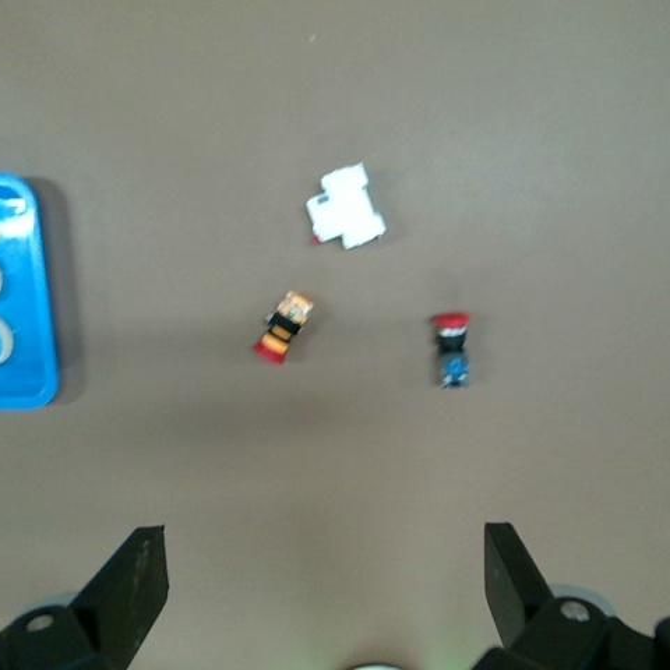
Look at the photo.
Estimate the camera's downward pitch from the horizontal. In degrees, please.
78

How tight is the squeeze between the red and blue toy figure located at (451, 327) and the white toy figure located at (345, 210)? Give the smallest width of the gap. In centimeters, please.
10

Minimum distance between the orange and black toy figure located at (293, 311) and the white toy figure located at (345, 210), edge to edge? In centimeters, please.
6

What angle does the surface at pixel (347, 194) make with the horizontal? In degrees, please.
0

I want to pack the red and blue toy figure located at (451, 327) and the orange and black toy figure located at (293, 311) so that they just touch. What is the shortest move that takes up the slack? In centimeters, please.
13

